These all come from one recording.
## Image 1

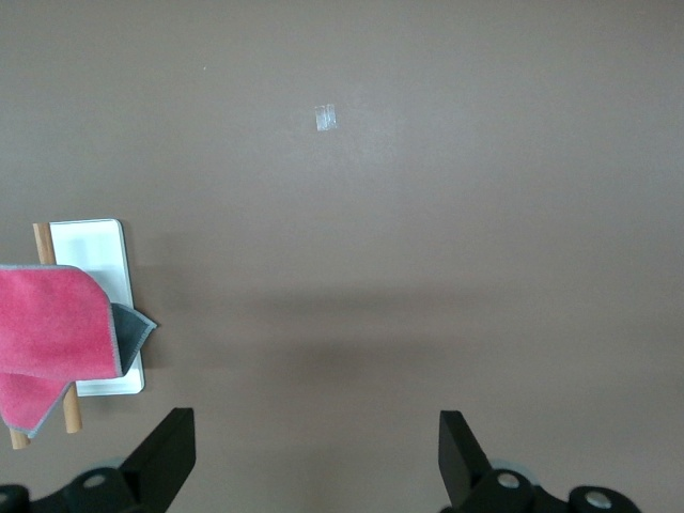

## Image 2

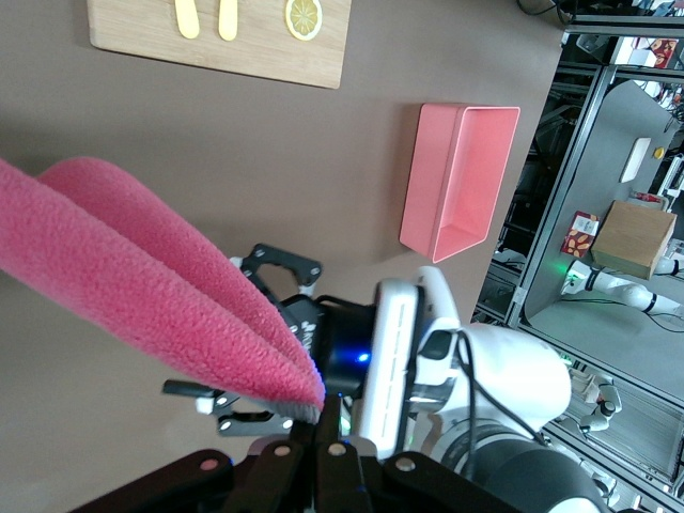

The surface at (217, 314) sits 153 millimeters from the camera.
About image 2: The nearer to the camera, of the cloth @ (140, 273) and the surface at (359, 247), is the cloth @ (140, 273).
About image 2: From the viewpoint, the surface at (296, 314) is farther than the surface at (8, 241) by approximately 210 millimeters.
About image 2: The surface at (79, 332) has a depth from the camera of 518 millimeters.
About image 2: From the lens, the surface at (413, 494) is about 100 millimeters away.
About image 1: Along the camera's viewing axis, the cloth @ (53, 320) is 443 millimeters out.
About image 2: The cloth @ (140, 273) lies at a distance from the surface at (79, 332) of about 465 millimeters.
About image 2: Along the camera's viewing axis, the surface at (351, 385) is 333 millimeters out.
